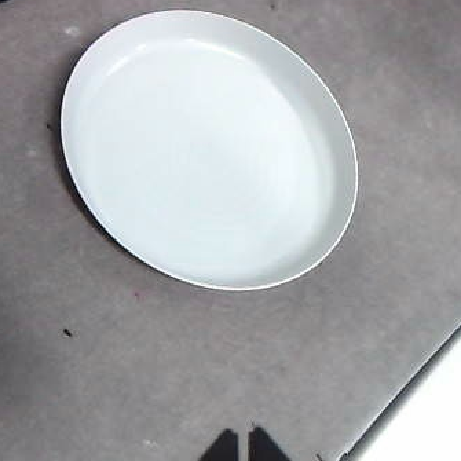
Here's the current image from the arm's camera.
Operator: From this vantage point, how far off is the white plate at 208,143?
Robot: approx. 39.4 cm
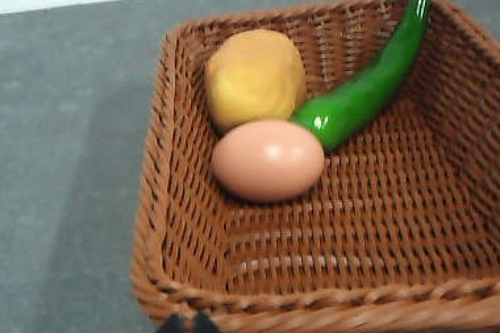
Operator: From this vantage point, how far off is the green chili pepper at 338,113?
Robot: approx. 34.7 cm
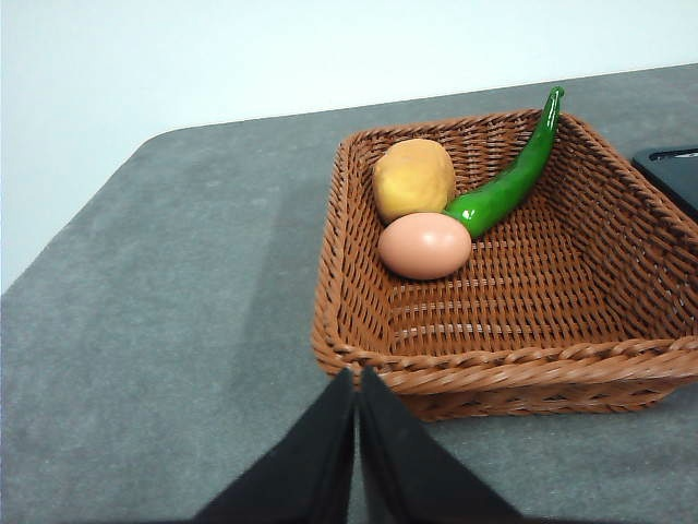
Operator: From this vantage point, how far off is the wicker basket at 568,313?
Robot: approx. 29.1 cm
